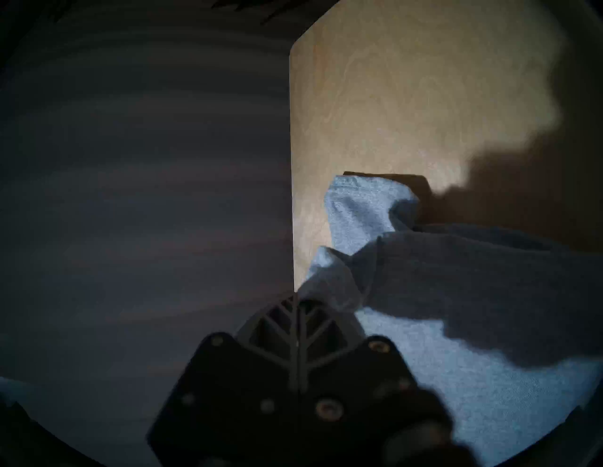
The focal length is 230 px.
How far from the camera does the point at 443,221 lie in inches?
5.89

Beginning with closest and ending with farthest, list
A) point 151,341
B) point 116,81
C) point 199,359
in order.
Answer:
point 199,359 → point 116,81 → point 151,341

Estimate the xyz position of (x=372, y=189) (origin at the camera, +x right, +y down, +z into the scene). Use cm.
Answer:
(6.3, -3.6, 19.2)

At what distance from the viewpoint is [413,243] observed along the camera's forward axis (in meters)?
0.131

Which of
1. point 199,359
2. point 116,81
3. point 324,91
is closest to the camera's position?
point 199,359

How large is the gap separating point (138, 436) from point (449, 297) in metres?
1.374

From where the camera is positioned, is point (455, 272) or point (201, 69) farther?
point (201, 69)

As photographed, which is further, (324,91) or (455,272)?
(324,91)

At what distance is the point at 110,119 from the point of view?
1.905ft

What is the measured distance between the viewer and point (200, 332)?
2.737 feet

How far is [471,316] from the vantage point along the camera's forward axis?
10.5 cm

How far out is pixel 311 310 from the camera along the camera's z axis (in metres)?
0.103

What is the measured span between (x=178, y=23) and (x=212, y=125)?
363mm

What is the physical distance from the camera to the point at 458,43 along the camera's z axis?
11.4 centimetres

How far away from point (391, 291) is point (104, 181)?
814 millimetres

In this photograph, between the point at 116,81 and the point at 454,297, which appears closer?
the point at 454,297

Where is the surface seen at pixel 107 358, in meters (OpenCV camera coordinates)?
(-0.697, 0.464, 0.697)

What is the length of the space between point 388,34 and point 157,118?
720mm

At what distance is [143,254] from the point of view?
27.49 inches

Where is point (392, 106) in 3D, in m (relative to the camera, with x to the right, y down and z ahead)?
(0.075, -0.101, 0.172)

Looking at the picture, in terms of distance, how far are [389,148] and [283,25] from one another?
0.897 meters

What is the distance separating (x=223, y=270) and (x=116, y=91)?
0.675 metres

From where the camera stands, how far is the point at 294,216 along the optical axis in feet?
1.154
